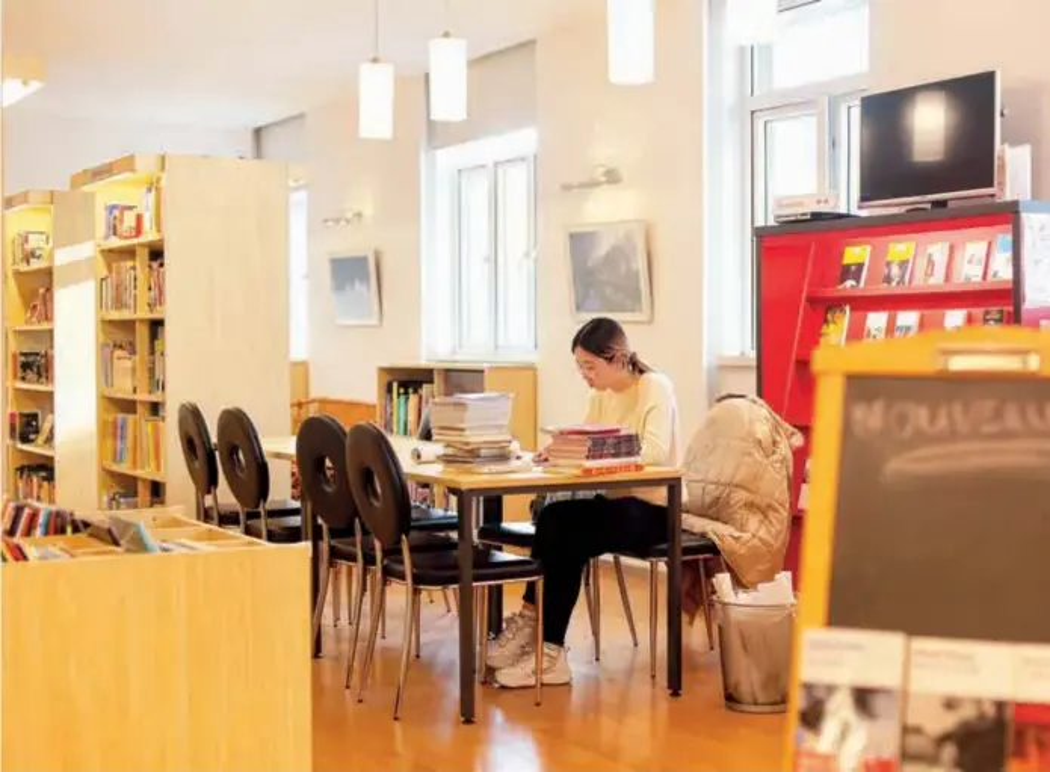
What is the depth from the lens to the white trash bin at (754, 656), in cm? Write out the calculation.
Opposite edges: (754, 605), (754, 712)
Actual size parallel to the image plane ≈ 34.7 cm
Size in the image = 712 − 605 = 107 px
Focal length ≈ 1520 px
Depth = focal length × actual size / size in the image = 1520 × 34.7 / 107 = 492.9 cm
